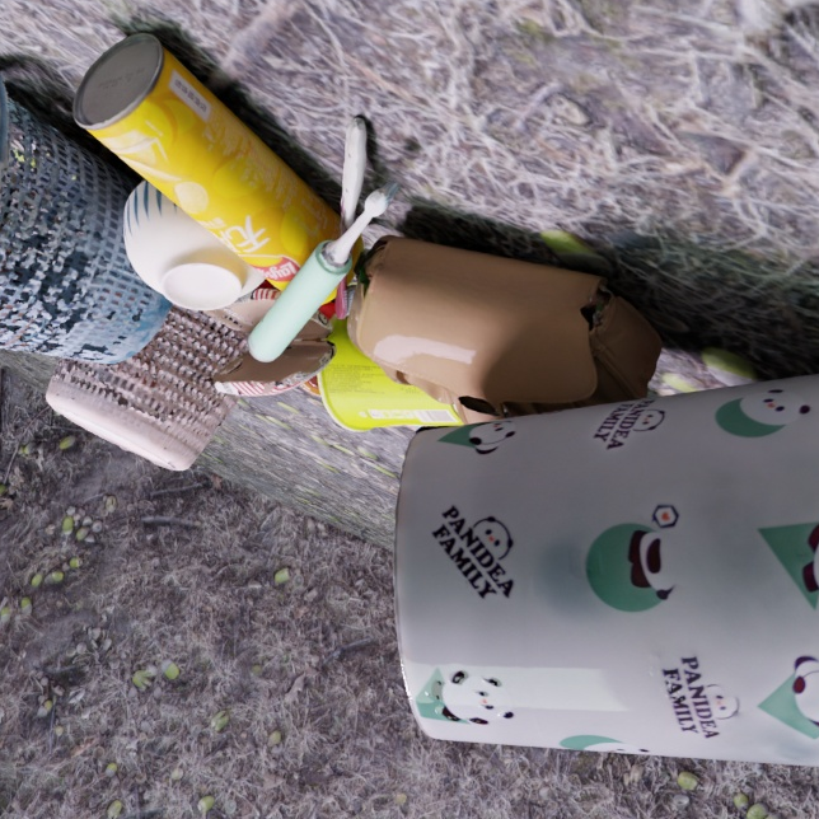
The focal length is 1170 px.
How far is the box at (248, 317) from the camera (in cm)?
92.7
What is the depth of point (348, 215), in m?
0.731
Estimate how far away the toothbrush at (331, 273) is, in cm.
75.4
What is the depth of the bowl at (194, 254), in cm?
85.7
